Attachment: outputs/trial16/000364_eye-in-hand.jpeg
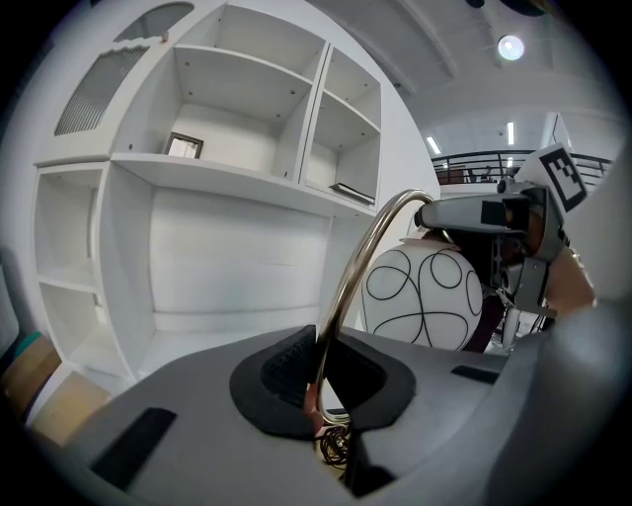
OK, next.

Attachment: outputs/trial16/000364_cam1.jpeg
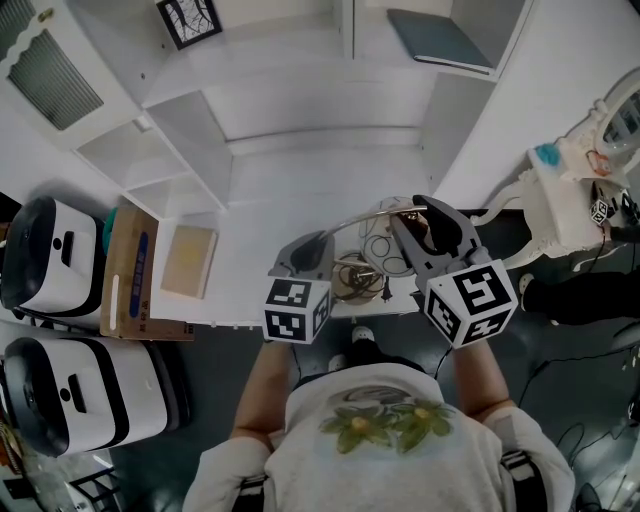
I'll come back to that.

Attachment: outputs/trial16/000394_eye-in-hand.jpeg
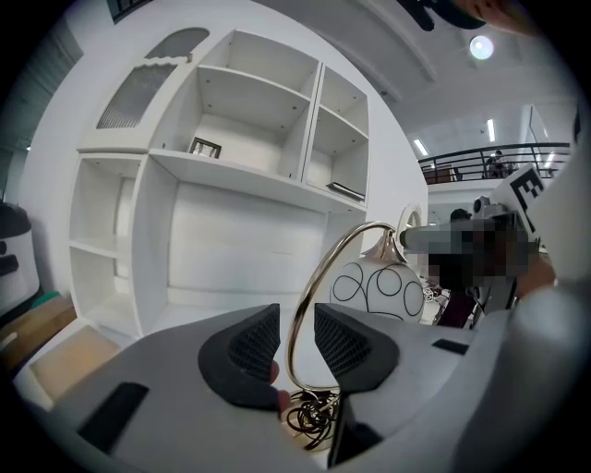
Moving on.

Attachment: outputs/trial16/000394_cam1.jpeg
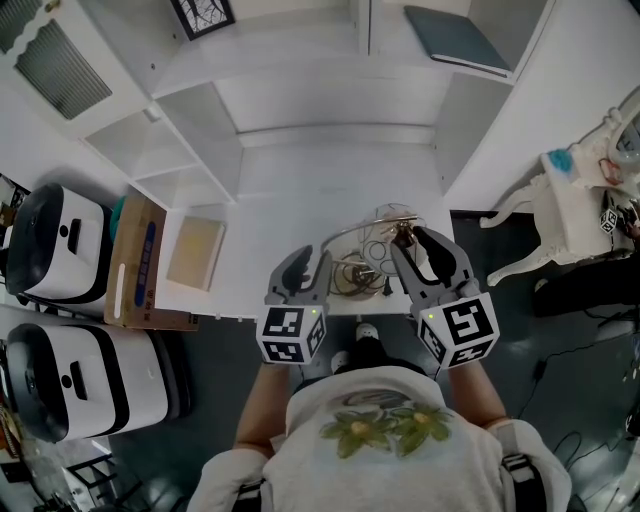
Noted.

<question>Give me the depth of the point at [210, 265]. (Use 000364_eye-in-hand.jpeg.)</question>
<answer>17.6 in</answer>
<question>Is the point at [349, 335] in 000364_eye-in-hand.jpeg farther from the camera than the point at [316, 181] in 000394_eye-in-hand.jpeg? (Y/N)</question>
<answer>N</answer>
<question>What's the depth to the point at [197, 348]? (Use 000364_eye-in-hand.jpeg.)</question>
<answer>16.5 in</answer>
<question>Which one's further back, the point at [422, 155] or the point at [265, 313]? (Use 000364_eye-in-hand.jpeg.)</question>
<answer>The point at [422, 155]</answer>
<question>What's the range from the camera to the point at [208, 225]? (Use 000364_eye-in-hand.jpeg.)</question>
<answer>16.8 in</answer>
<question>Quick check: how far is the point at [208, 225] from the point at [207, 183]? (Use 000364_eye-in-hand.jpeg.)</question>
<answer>6.5 in</answer>
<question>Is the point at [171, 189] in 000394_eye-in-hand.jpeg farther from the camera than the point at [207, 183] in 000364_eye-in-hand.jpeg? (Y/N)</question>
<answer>Y</answer>
